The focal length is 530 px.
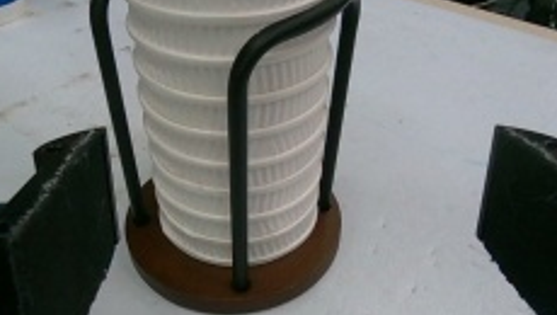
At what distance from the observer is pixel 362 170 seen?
0.309 meters

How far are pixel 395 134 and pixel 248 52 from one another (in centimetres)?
19.9

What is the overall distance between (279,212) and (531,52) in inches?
12.33

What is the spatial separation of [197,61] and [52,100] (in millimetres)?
231

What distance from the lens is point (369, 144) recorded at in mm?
329

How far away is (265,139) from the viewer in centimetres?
19.5

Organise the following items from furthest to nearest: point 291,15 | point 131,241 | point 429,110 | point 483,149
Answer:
point 429,110
point 483,149
point 131,241
point 291,15

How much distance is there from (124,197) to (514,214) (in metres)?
0.225

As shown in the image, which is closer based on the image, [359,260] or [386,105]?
[359,260]

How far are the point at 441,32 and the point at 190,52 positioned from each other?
0.340m

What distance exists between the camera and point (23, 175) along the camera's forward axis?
0.976ft

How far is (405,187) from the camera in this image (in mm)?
298

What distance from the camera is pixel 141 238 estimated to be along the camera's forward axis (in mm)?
245

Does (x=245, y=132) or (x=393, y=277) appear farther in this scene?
(x=393, y=277)

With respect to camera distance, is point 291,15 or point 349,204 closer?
point 291,15

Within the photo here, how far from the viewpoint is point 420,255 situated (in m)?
0.258

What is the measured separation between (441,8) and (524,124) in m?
0.192

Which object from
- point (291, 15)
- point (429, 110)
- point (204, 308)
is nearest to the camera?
point (291, 15)

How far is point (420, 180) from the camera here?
302 millimetres

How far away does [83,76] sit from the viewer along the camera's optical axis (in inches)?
15.38

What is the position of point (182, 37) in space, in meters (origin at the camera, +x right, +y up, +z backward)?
(-0.031, 0.039, -0.172)

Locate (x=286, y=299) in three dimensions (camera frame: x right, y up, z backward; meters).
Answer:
(0.004, -0.063, -0.229)

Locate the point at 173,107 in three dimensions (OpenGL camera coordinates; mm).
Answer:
(-38, 18, -191)
